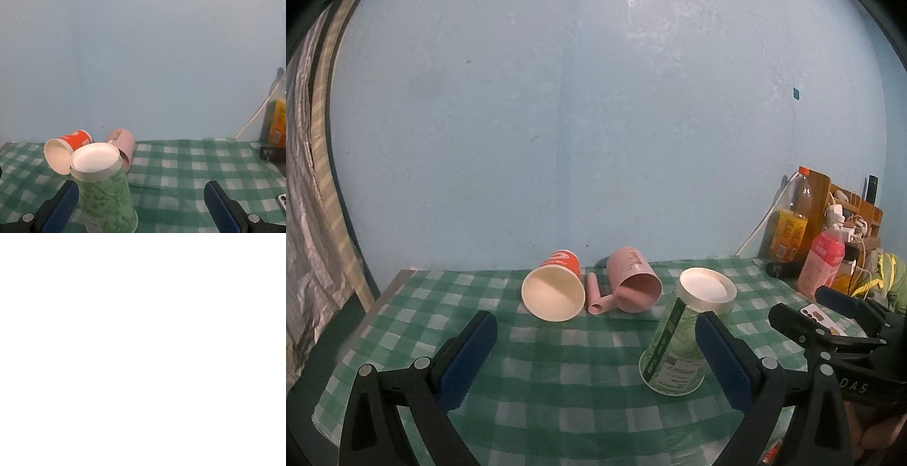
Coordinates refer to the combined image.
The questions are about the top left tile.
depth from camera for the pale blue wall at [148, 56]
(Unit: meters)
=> 0.383 meters.
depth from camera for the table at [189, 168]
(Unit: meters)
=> 0.353 meters.
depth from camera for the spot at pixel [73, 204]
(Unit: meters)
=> 0.092 meters.
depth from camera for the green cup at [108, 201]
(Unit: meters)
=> 0.170 meters.
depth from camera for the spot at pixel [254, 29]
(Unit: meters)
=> 0.327 meters.
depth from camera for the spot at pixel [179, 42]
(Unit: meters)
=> 0.366 meters.
